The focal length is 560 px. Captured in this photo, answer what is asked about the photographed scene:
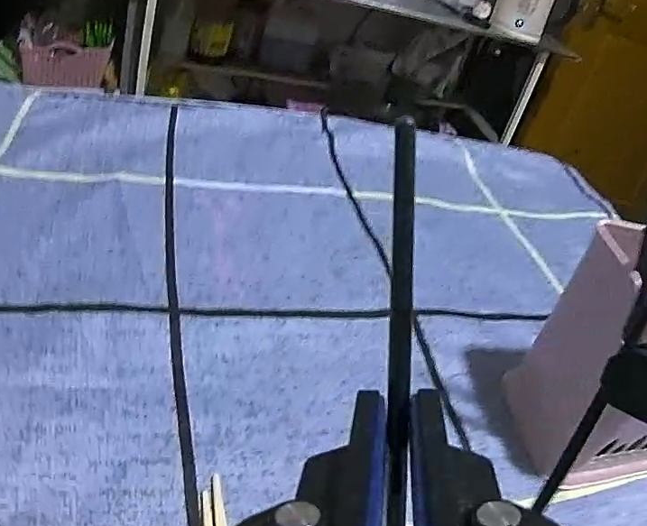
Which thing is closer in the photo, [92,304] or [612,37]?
[92,304]

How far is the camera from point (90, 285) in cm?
34.3

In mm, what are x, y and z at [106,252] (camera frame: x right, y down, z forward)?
(-153, -7, 369)

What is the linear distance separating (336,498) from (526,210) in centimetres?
54.0

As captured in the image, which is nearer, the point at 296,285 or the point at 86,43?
the point at 296,285

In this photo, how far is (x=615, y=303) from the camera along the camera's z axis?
0.26 meters

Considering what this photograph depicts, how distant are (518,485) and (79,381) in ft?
0.86

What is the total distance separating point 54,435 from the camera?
258 mm

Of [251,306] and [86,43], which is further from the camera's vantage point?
[86,43]

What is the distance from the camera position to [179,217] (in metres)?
0.42

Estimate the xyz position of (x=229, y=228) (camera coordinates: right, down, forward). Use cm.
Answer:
(-7.2, -2.6, 42.3)

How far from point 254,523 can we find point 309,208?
400 millimetres

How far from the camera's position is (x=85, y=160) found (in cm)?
44.6

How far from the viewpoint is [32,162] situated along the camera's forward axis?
1.392ft

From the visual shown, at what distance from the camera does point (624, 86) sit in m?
1.54

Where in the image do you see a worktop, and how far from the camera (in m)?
(41, 365), 0.286 m

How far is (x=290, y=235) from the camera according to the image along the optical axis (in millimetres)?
434

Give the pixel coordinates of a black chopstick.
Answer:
(400, 275)

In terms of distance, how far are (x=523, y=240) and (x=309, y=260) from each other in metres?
0.23
